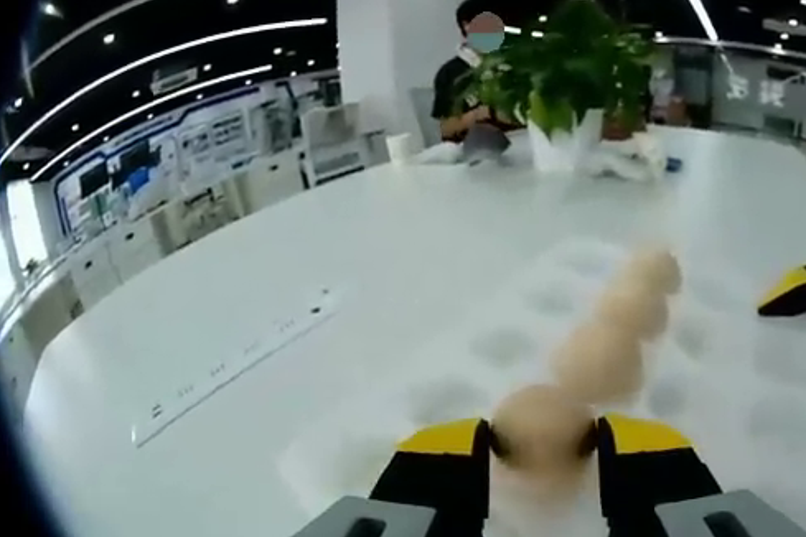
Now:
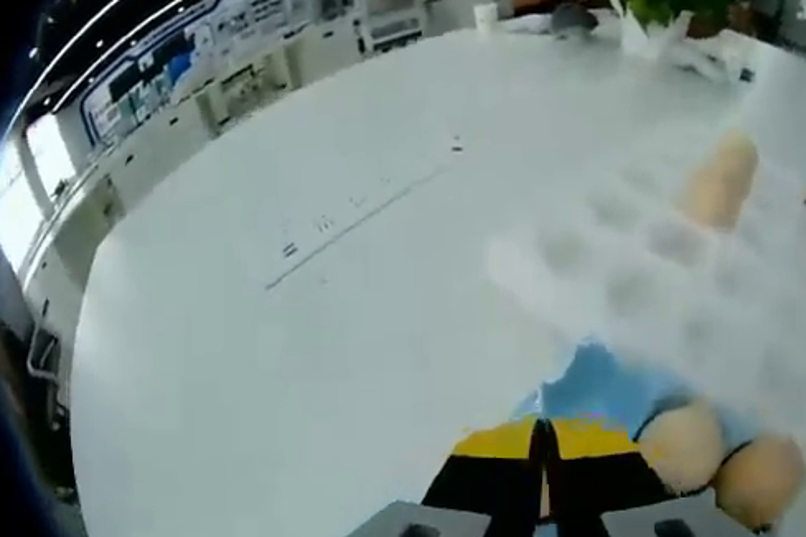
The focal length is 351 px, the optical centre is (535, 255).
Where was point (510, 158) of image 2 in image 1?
[366, 321]
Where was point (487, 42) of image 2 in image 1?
[399, 175]
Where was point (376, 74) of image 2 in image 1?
[285, 217]
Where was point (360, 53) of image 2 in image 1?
[303, 188]
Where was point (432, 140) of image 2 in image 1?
[300, 298]
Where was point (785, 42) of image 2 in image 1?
[718, 124]
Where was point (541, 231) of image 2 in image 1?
[341, 436]
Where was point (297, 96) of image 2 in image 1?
[216, 235]
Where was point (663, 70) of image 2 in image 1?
[580, 180]
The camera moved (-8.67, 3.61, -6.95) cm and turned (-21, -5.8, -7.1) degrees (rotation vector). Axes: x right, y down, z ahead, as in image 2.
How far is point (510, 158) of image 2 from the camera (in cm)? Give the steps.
Match in image 1: (366, 321)
Lens distortion: too large to triangulate
Depth by eye ≈ 34.6 cm
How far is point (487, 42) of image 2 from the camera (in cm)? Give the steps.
Match in image 1: (399, 175)
Lens distortion: too large to triangulate
Depth by eye ≈ 74.5 cm
